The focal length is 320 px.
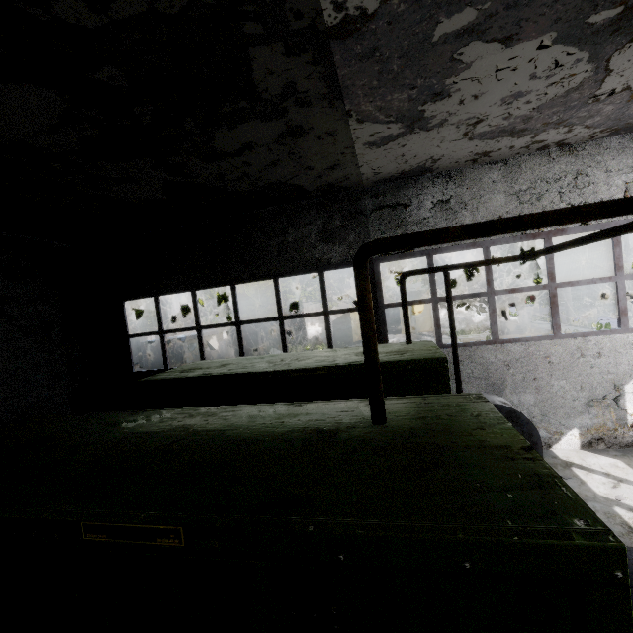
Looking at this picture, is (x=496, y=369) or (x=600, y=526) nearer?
(x=600, y=526)

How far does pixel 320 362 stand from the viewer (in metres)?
5.96

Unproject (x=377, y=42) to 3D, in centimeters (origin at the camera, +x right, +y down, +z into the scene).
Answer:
(68, -306, 353)

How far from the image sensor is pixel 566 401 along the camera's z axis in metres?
7.36

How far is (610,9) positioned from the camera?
3.49 meters

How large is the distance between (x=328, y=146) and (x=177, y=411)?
5.03m

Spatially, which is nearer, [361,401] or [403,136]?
[361,401]

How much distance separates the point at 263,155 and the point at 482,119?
387 cm

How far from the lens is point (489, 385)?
25.3 ft

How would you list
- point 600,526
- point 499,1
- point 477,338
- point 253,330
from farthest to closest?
point 477,338 > point 253,330 > point 499,1 > point 600,526

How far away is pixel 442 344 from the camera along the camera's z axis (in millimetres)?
7934

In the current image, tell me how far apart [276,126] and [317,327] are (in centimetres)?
2737

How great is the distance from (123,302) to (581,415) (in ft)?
42.1

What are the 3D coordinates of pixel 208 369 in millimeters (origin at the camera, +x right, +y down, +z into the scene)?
(-2330, 1138, 6809)

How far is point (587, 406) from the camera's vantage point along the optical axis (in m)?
7.27

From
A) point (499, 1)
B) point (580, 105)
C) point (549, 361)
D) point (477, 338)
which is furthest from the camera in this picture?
point (477, 338)

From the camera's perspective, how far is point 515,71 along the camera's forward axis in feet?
14.2

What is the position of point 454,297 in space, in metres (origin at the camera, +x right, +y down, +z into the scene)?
(3.40, -0.48, 7.80)

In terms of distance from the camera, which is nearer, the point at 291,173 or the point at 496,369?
the point at 291,173

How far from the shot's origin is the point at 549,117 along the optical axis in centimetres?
568

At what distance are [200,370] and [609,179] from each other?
9.82 meters

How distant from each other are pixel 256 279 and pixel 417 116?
18.1ft

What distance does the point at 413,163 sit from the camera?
698cm
